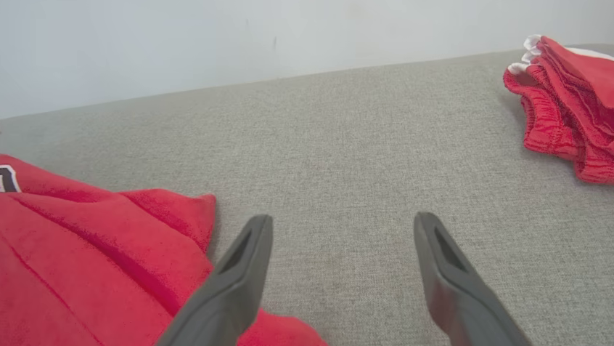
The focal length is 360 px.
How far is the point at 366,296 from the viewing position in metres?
0.174

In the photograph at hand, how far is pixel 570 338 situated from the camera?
134 millimetres

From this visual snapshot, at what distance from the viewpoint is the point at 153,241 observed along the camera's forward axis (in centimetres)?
20.1

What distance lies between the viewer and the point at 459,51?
54.6 centimetres

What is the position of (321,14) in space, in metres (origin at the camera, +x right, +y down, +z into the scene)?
(0.023, -0.234, 0.551)

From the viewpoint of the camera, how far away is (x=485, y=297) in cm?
6.9

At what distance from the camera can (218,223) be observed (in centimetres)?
23.7

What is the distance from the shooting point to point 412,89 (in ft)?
1.117

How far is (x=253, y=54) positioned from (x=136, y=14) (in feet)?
0.582

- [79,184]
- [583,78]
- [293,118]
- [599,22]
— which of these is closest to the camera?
[583,78]

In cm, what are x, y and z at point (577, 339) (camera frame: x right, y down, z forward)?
(12.0, 7.3, 13.3)

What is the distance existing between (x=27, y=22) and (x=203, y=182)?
1.798 feet

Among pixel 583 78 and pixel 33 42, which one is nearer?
pixel 583 78

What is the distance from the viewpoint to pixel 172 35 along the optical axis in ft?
1.965

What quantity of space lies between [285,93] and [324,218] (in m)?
0.207

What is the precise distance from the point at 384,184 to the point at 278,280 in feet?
0.309

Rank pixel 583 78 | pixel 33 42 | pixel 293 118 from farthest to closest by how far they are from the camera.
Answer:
pixel 33 42 → pixel 293 118 → pixel 583 78

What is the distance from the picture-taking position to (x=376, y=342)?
155mm

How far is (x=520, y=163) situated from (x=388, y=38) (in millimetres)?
387

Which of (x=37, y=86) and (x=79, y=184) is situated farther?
(x=37, y=86)

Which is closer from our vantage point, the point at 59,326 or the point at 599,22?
the point at 59,326

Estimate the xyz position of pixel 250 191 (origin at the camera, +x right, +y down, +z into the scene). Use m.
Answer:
(-0.040, 0.013, 0.255)

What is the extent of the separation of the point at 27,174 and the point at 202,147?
0.118 metres
